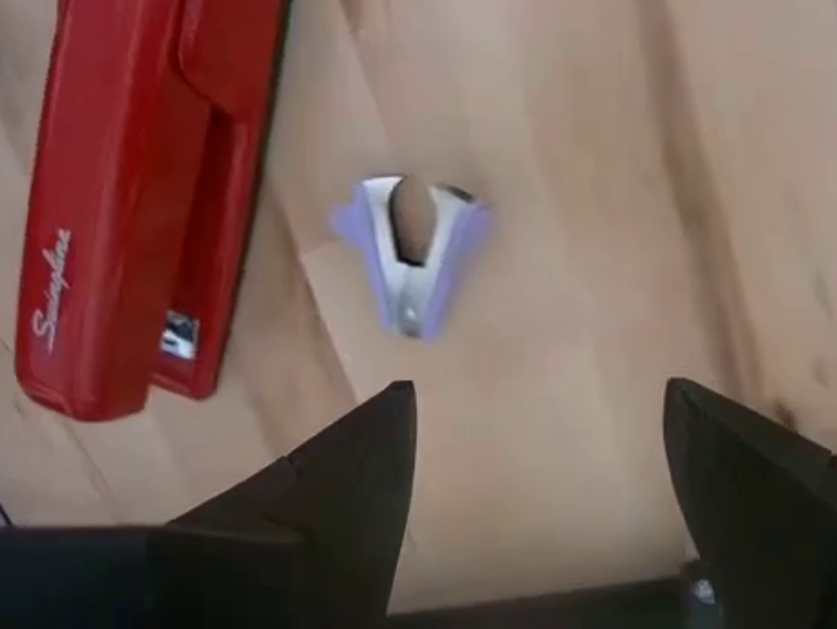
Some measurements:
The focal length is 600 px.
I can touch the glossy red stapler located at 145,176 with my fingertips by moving 10.4 cm left, 3.2 cm up and 6.4 cm forward.
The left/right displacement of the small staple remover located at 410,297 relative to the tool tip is 3.9 cm left.
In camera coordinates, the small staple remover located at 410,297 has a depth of 20.2 cm.
